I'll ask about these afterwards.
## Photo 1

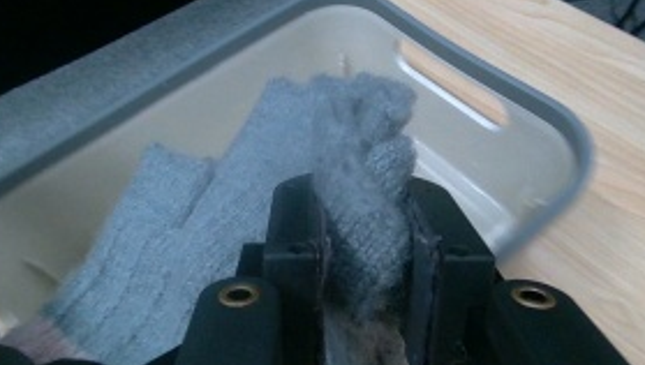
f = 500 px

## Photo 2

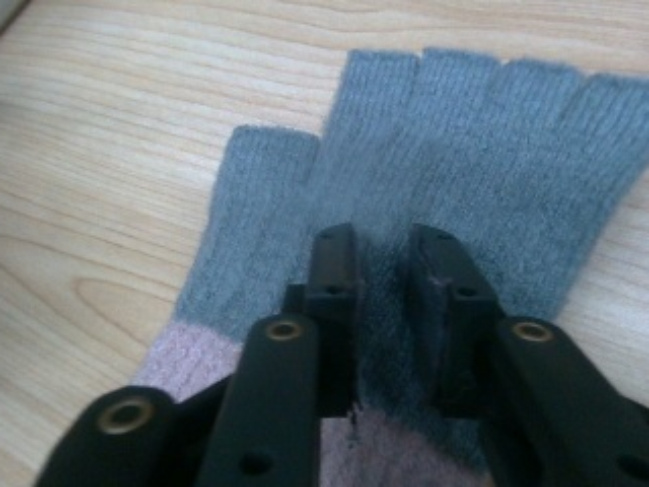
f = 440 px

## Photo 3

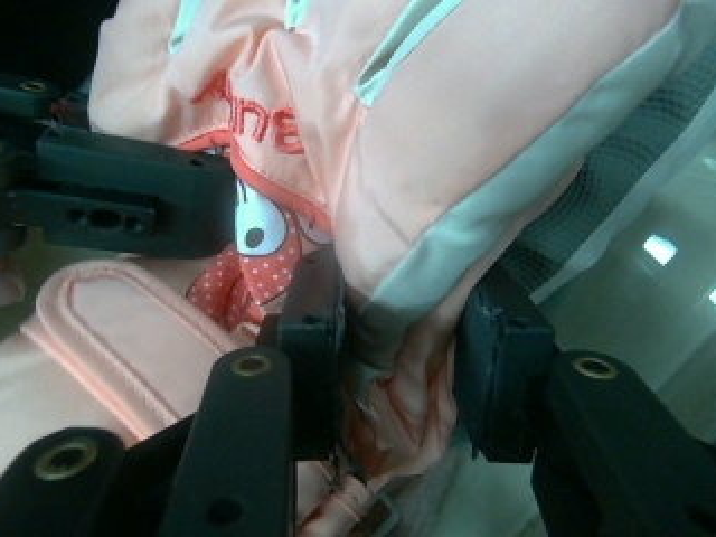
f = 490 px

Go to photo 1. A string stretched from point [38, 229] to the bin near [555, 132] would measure 0.275 meters.
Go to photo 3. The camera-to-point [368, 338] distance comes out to 0.092 meters.
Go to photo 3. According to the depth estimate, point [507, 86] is 0.065 meters from the camera.
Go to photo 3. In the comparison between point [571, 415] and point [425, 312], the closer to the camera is point [571, 415].
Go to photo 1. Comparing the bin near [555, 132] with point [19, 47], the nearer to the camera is the bin near [555, 132].
